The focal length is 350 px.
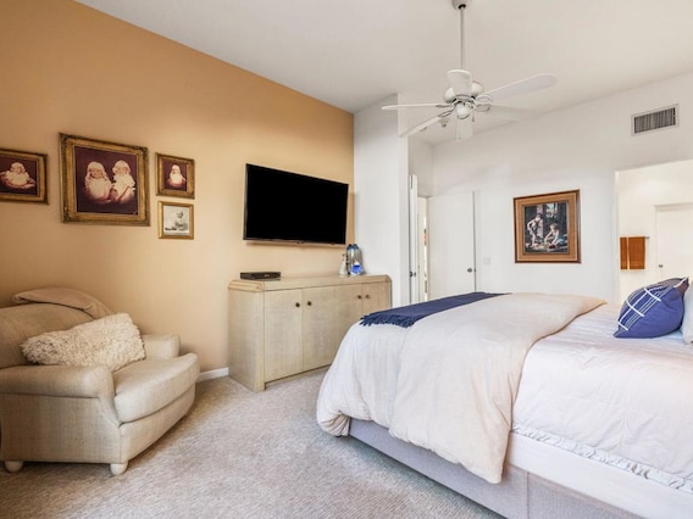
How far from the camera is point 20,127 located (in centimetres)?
238

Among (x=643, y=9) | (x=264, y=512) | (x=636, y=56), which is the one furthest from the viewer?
(x=636, y=56)

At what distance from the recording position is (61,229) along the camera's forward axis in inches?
99.3

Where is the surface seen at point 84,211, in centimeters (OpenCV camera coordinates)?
(-189, -35, 259)

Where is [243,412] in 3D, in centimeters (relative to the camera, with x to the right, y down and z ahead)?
(-74, 111, 254)

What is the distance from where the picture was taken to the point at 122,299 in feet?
9.06

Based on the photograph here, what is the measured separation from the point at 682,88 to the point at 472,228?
8.31ft

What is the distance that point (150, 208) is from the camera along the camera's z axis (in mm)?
2899

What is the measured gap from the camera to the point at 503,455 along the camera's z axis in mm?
1292

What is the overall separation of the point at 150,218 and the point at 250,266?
0.96m

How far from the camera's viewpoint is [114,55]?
2.74 m

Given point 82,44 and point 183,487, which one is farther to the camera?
point 82,44

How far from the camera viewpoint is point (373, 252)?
4.16m

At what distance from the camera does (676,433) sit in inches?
40.2

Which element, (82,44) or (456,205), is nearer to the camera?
(82,44)

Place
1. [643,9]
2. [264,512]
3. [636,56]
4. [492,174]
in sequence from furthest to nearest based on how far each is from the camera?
[492,174] > [636,56] > [643,9] > [264,512]

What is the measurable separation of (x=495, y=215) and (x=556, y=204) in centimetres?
77

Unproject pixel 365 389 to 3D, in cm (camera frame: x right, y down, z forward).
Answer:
(10, 68, 183)

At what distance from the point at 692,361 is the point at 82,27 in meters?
4.00

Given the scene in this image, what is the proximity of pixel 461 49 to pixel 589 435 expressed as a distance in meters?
2.83

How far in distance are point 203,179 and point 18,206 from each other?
1.24 m

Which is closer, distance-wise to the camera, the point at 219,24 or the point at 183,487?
the point at 183,487

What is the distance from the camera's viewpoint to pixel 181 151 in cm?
306
